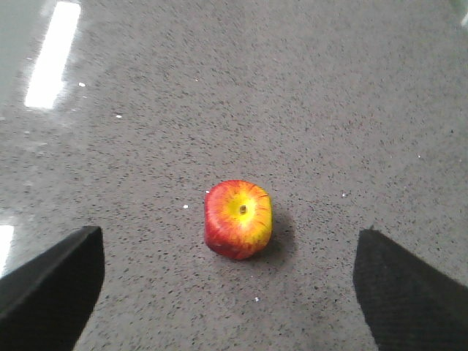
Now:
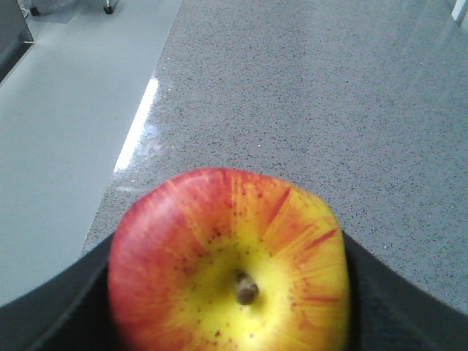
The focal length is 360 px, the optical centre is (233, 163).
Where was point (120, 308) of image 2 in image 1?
moved
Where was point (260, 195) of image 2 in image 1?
moved
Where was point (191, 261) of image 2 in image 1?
moved
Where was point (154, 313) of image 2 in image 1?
moved
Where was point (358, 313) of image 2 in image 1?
on the gripper
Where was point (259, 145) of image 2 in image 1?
[195, 77]
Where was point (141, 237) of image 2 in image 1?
moved
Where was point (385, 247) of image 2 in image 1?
[344, 194]
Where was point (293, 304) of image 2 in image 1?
moved
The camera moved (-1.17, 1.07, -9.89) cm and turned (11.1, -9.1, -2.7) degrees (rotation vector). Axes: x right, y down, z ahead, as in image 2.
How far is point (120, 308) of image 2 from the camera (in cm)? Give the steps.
Match in image 1: it moved, so can't triangulate
Estimated depth ≈ 8.3 cm
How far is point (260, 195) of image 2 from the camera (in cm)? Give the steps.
Match in image 1: it moved, so can't triangulate
Estimated depth ≈ 9.3 cm
